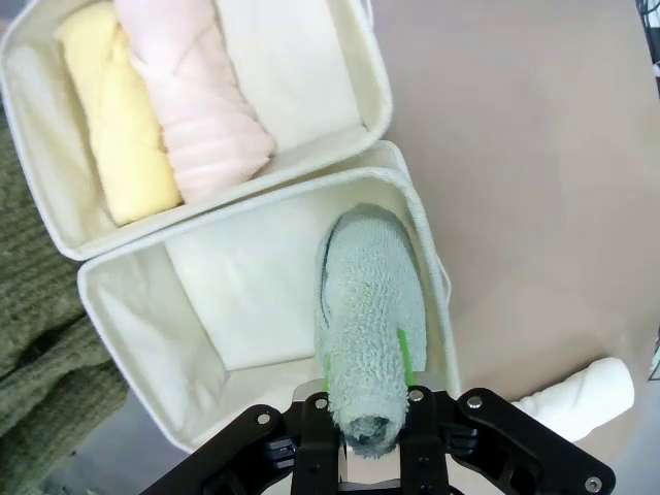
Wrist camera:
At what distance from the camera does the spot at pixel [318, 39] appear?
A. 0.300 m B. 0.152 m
A.
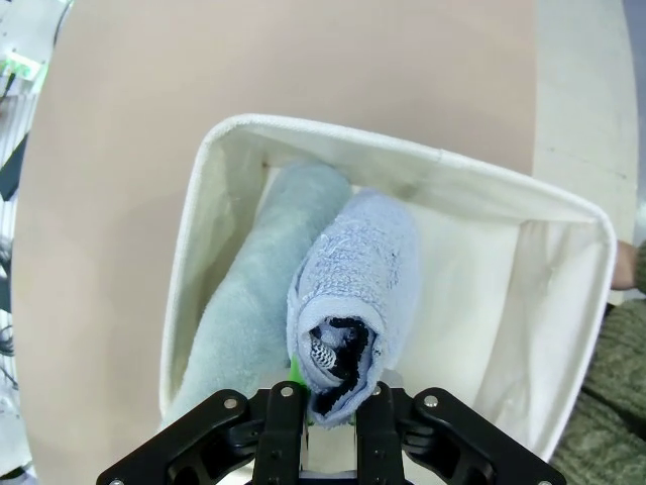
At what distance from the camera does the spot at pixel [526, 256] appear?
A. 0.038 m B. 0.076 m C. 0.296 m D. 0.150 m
C.
